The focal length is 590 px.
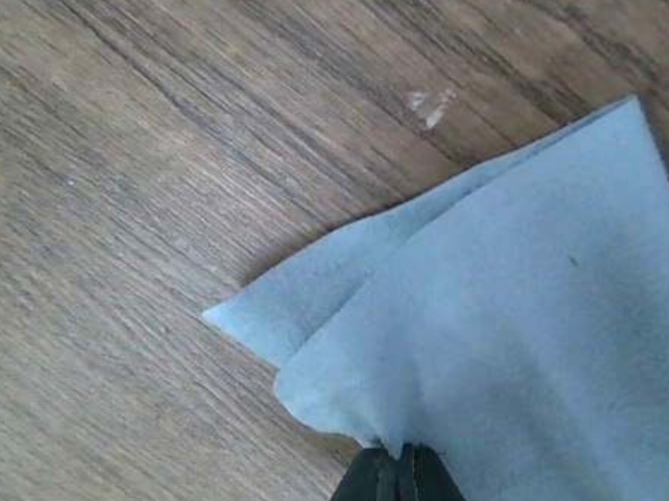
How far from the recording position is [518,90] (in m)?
0.073

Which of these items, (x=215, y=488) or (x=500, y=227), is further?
(x=215, y=488)

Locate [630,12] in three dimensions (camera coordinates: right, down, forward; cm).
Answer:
(3.5, -2.9, 6.8)

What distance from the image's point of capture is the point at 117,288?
96mm

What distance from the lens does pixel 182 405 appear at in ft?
0.331

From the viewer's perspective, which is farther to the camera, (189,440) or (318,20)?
(189,440)

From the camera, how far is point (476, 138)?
0.076 metres

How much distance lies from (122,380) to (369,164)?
0.188ft

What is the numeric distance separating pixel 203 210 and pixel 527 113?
0.048 m

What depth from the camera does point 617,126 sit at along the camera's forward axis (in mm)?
71

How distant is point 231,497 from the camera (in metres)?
0.105

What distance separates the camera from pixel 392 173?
0.263 feet

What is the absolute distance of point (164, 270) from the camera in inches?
3.67

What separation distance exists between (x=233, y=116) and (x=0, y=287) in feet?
0.169

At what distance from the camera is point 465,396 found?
8.8cm

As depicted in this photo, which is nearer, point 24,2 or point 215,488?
point 24,2

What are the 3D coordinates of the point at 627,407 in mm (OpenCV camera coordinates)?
(43, 23, 82)

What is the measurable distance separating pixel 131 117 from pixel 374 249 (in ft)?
0.129

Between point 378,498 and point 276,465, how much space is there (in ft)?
0.100

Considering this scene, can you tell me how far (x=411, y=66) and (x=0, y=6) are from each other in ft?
0.190

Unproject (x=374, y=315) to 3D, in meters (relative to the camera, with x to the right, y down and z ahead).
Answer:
(0.006, 0.010, 0.087)
